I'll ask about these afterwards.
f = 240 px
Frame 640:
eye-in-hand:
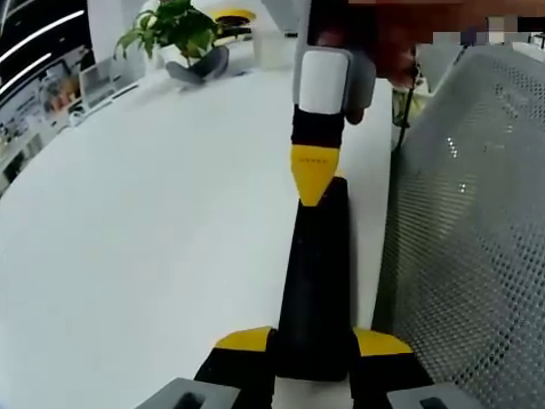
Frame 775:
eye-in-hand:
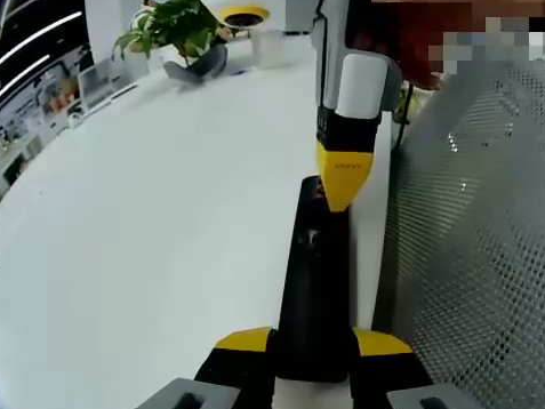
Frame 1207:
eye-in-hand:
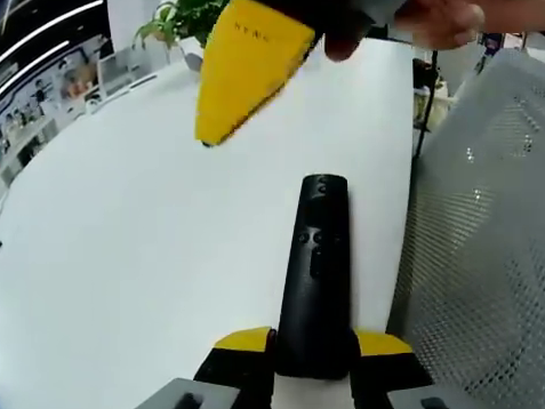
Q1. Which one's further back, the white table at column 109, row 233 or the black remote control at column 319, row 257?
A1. the white table

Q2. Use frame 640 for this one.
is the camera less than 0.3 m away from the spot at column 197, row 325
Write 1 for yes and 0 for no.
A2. 1

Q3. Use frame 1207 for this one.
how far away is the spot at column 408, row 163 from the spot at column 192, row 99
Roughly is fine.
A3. 0.42 m

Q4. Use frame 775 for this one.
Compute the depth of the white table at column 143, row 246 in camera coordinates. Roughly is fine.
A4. 0.19 m

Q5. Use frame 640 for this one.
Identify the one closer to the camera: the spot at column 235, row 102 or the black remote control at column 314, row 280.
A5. the black remote control at column 314, row 280

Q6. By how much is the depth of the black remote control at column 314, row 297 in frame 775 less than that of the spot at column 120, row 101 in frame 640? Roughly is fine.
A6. 0.53 m

